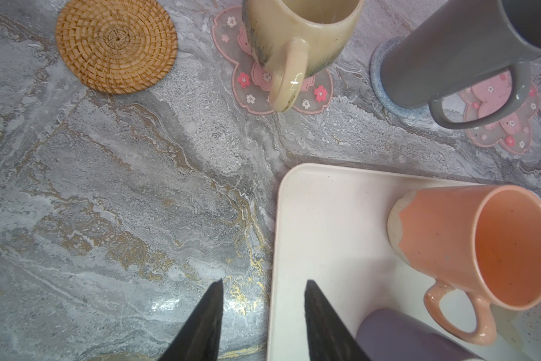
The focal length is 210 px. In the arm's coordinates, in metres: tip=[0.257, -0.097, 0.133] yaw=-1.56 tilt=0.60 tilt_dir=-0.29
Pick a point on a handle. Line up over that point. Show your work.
Handle: pixel (483, 336)
Where the gripper would land: (238, 238)
Gap right in the picture ~ 0.183 m
Gap up in the picture ~ -0.061 m
Picture right, in the arm's axes = (cos(yaw), sin(yaw)) = (cos(-1.56), sin(-1.56)) = (0.011, -1.000)
Picture up, in the arm's axes = (-sin(yaw), cos(yaw)) = (1.000, 0.011)
Move = gap right * picture right + gap up * picture up = 0.183 * (0.011, -1.000) + (-0.061) * (1.000, 0.011) = (-0.059, -0.184) m
Target = tip + move = (0.257, -0.097) + (-0.059, -0.184) = (0.198, -0.281) m
Distance to move = sqrt((-0.059)**2 + (-0.184)**2) = 0.193 m
Lined up already (within 0.02 m)? 0.193 >= 0.02, so no
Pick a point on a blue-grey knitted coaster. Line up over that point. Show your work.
Blue-grey knitted coaster: pixel (381, 50)
Where the gripper would land: (238, 238)
Gap right in the picture ~ 0.183 m
Gap up in the picture ~ 0.216 m
Picture right, in the arm's axes = (cos(yaw), sin(yaw)) = (cos(-1.56), sin(-1.56)) = (0.011, -1.000)
Picture up, in the arm's axes = (-sin(yaw), cos(yaw)) = (1.000, 0.011)
Move = gap right * picture right + gap up * picture up = 0.183 * (0.011, -1.000) + 0.216 * (1.000, 0.011) = (0.218, -0.181) m
Target = tip + move = (0.257, -0.097) + (0.218, -0.181) = (0.475, -0.278) m
Distance to move = sqrt(0.218**2 + (-0.181)**2) = 0.283 m
Lined up already (within 0.02 m)? 0.283 >= 0.02, so no
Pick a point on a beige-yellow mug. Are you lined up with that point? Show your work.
Beige-yellow mug: pixel (300, 27)
Where the gripper would land: (238, 238)
Gap right in the picture ~ 0.038 m
Gap up in the picture ~ 0.157 m
Picture right, in the arm's axes = (cos(yaw), sin(yaw)) = (cos(-1.56), sin(-1.56)) = (0.011, -1.000)
Picture up, in the arm's axes = (-sin(yaw), cos(yaw)) = (1.000, 0.011)
Move = gap right * picture right + gap up * picture up = 0.038 * (0.011, -1.000) + 0.157 * (1.000, 0.011) = (0.157, -0.036) m
Target = tip + move = (0.257, -0.097) + (0.157, -0.036) = (0.414, -0.133) m
Distance to move = sqrt(0.157**2 + (-0.036)**2) = 0.161 m
Lined up (within 0.02 m)? 0.161 >= 0.02, so no
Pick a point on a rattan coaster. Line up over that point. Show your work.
Rattan coaster: pixel (116, 35)
Where the gripper would land: (238, 238)
Gap right in the picture ~ -0.122 m
Gap up in the picture ~ 0.191 m
Picture right, in the arm's axes = (cos(yaw), sin(yaw)) = (cos(-1.56), sin(-1.56)) = (0.011, -1.000)
Picture up, in the arm's axes = (-sin(yaw), cos(yaw)) = (1.000, 0.011)
Move = gap right * picture right + gap up * picture up = -0.122 * (0.011, -1.000) + 0.191 * (1.000, 0.011) = (0.190, 0.124) m
Target = tip + move = (0.257, -0.097) + (0.190, 0.124) = (0.447, 0.027) m
Distance to move = sqrt(0.190**2 + 0.124**2) = 0.227 m
Lined up already (within 0.02 m)? 0.227 >= 0.02, so no
